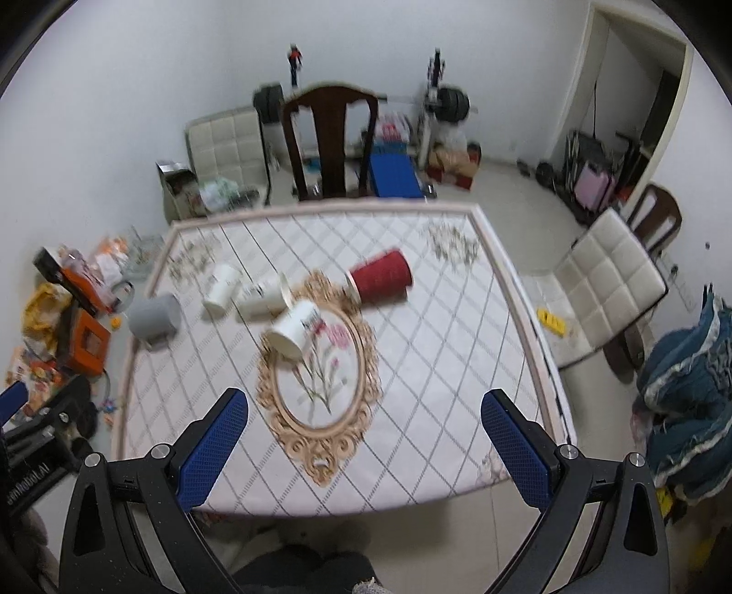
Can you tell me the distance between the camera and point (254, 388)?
44.9cm

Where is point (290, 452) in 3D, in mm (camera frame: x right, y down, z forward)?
(-115, 223, 394)

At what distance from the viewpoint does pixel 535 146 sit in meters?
2.15

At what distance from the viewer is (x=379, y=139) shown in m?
1.76

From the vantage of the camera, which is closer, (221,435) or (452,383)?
(221,435)

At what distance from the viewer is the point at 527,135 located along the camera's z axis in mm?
2046

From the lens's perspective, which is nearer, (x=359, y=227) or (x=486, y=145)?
(x=359, y=227)

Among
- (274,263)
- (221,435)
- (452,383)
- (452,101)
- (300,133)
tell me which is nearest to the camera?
(221,435)

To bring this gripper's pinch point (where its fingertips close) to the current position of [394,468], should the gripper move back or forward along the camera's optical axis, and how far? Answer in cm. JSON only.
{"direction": "forward", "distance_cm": 25.9}

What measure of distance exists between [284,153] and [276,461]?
237.5 cm

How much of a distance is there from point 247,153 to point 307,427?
4.288 feet

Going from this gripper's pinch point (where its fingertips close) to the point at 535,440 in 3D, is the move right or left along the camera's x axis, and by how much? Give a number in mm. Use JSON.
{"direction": "right", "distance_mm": 55}

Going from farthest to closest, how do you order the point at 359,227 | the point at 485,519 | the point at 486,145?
the point at 486,145 > the point at 485,519 > the point at 359,227

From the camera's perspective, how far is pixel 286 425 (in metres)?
0.42

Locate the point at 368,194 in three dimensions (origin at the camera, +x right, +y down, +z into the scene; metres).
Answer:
(0.028, -0.591, 1.358)

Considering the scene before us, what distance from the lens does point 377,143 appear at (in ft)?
5.87

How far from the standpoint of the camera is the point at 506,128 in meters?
2.02

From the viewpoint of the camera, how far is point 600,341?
2.560ft

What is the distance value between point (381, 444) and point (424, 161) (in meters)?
2.21

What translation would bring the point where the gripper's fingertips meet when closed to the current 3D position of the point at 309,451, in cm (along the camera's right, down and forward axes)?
(-8.5, 18.4, 26.9)

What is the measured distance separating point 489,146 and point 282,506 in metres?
2.98

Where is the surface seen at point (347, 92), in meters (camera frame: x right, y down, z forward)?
(-0.068, -0.919, 0.930)

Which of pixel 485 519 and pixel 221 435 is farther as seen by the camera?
pixel 485 519

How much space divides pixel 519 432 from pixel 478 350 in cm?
45.6

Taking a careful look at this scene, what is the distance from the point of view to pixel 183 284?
56.1 centimetres

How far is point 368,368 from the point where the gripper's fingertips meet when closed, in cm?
35.5

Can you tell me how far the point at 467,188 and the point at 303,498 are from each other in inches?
90.90
